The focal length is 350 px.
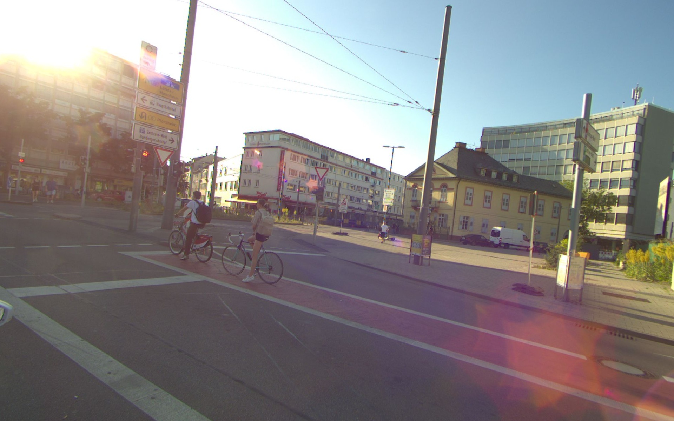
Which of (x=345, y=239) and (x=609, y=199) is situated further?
(x=609, y=199)

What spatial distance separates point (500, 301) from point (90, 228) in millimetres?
14203

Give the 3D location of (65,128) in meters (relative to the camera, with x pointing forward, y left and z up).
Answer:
(45.16, 35.65, 11.44)

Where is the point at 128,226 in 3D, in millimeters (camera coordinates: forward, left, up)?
(15689, 9529, -291)

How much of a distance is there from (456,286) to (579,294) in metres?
4.48

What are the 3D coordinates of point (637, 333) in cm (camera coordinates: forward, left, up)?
(736, -635, -232)

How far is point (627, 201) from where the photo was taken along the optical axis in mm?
68116

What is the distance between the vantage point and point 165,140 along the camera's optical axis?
47.2ft

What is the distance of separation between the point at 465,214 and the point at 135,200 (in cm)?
4291

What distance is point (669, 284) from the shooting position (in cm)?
1729

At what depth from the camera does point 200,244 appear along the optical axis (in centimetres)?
894

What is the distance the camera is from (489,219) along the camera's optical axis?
173 feet

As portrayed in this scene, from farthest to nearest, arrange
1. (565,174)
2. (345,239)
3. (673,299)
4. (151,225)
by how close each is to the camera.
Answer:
(565,174)
(345,239)
(151,225)
(673,299)

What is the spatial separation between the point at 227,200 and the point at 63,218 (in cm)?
5406

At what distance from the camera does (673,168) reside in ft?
220

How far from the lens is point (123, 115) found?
50335 millimetres

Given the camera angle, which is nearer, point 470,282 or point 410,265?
point 470,282

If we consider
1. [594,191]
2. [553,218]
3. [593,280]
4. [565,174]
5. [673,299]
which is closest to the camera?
[673,299]

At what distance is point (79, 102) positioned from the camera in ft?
151

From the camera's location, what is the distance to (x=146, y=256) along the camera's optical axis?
8788mm

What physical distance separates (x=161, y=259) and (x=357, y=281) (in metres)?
5.06

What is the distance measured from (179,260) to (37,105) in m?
44.1

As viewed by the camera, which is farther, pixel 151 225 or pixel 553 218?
pixel 553 218
